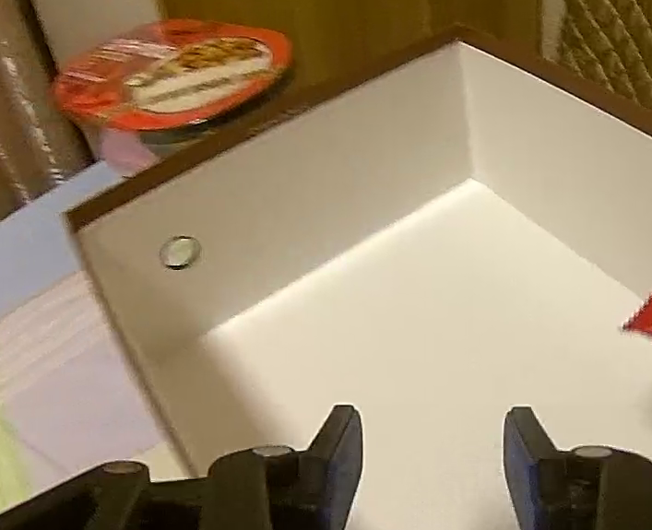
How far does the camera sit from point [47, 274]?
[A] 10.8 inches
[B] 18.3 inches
B
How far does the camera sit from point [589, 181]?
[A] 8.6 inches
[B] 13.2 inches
B
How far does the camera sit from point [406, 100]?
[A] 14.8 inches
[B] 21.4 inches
A
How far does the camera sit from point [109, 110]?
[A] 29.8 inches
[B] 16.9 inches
B
